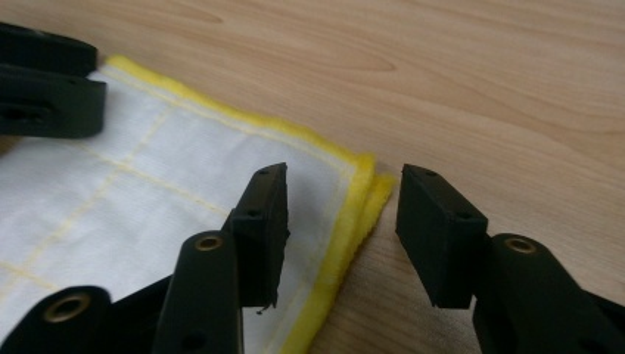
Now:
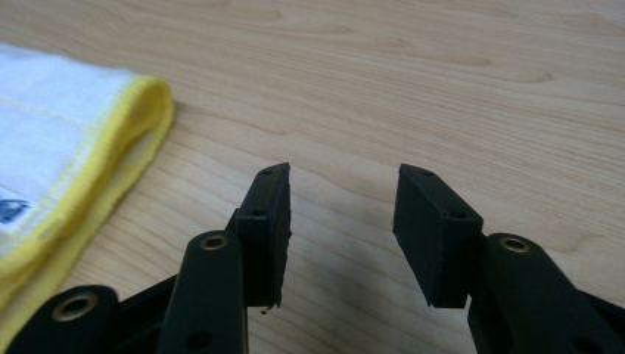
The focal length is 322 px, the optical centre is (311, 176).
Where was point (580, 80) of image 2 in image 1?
out of view
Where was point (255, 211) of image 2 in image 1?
on the gripper
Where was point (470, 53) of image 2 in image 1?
out of view
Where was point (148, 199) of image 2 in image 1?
out of view
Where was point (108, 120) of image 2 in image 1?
out of view
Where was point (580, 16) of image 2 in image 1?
out of view
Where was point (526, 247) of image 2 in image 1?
on the gripper
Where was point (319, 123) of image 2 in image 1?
out of view
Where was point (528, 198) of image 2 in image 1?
out of view
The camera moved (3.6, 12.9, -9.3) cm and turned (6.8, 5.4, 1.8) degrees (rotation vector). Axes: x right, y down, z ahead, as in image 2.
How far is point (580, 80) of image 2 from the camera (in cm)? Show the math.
In image 1: out of view, so can't triangulate
Estimated depth ~ 17.5 cm
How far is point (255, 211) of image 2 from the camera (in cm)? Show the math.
In image 1: it moves with the camera, so can't triangulate
Estimated depth ~ 7.2 cm
